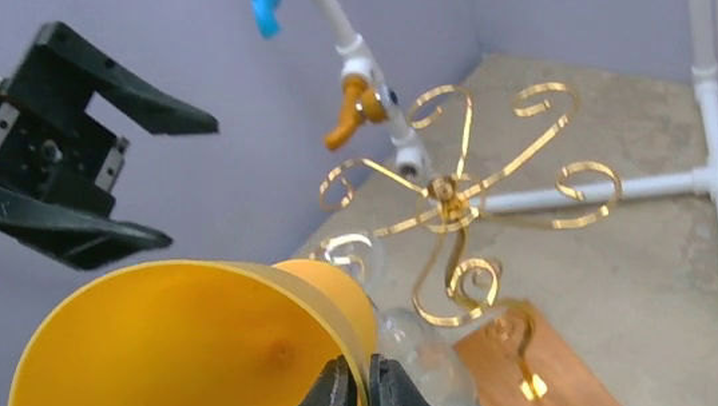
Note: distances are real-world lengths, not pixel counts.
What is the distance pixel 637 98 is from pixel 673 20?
0.119 m

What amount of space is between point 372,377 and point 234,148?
82.4 cm

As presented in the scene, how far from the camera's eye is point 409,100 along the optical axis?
1078mm

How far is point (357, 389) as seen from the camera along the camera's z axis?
110 millimetres

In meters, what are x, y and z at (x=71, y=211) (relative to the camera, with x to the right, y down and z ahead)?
(-0.179, 0.006, 0.364)

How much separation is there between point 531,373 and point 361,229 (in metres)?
0.400

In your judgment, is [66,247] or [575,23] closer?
[66,247]

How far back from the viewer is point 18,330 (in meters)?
0.790

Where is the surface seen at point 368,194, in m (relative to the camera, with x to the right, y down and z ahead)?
(0.017, -0.013, 1.003)

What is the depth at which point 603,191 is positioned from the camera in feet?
2.464

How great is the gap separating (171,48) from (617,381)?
27.37 inches

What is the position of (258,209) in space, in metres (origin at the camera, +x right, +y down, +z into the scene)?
(-0.164, 0.011, 0.962)

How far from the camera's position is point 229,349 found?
179mm

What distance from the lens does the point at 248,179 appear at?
933 millimetres

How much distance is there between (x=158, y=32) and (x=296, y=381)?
71.2cm

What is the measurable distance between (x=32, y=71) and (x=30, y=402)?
31.6 centimetres

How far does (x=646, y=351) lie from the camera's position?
613 mm

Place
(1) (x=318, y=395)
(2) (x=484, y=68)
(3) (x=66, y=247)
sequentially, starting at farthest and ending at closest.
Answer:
(2) (x=484, y=68) → (3) (x=66, y=247) → (1) (x=318, y=395)

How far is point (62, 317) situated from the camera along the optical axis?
0.136 meters

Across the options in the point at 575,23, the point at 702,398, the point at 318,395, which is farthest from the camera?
the point at 575,23

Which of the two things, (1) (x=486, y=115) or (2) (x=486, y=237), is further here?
(1) (x=486, y=115)

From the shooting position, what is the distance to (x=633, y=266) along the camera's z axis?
688 millimetres

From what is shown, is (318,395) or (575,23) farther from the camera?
(575,23)
